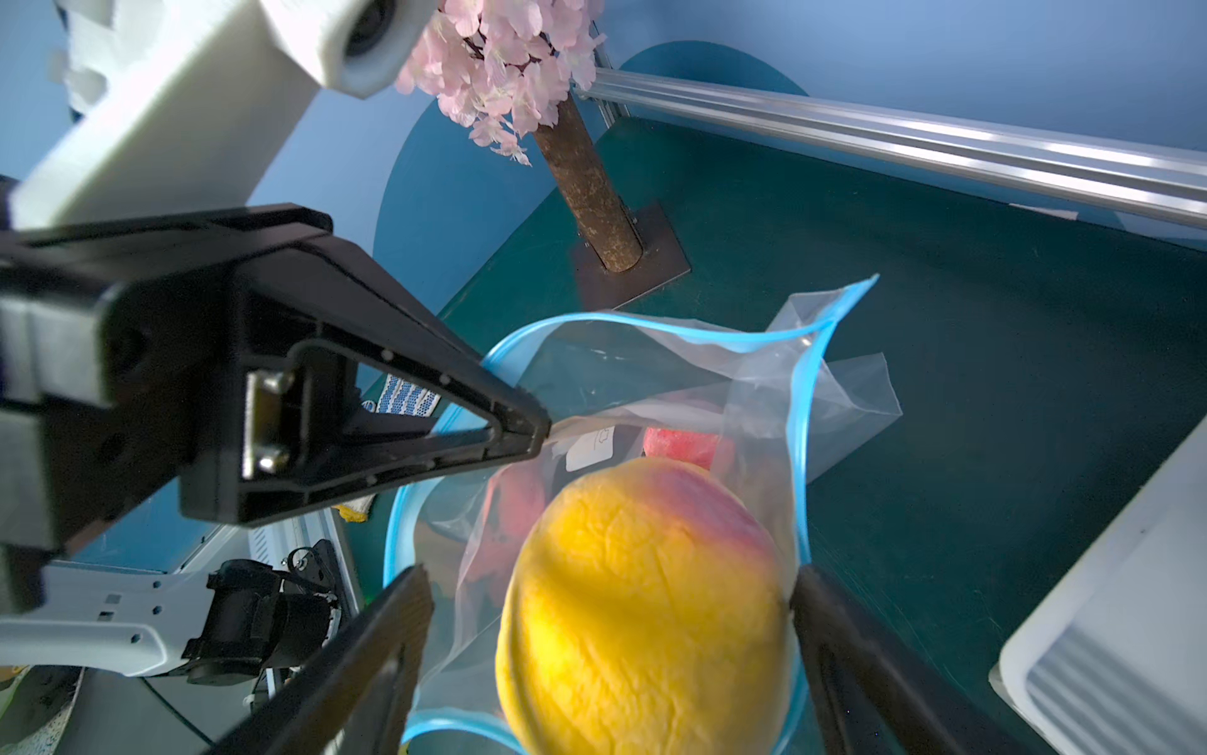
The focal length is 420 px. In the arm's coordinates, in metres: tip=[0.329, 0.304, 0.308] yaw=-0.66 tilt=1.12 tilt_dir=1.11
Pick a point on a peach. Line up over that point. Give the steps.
Peach: pixel (647, 587)
Where the gripper would land: (606, 597)
Offset right in the picture: about 0.011 m
Offset up in the picture: about 0.001 m
Picture right, in the arm's axes = (cos(yaw), sin(yaw)) = (cos(-0.66), sin(-0.66)) = (0.790, -0.613)
Picture up, in the arm's axes = (-sin(yaw), cos(yaw)) = (0.613, 0.790)
Move = offset right * picture right + offset up * picture up = 0.011 * (0.790, -0.613) + 0.001 * (0.613, 0.790) = (0.009, -0.006) m
Target = tip + move = (0.329, 0.304) + (0.009, -0.006) = (0.338, 0.298) m
Length of the move = sqrt(0.009^2 + (-0.006)^2) = 0.011 m
Already lined up (within 0.02 m)? 0.011 < 0.02, so yes
